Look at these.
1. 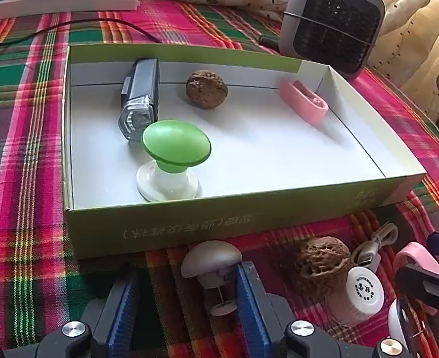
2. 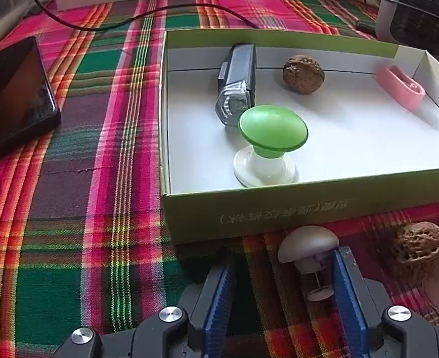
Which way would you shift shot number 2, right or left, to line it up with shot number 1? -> Left
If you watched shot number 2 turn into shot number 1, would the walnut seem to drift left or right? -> Left
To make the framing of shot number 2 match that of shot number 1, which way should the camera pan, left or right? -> Right
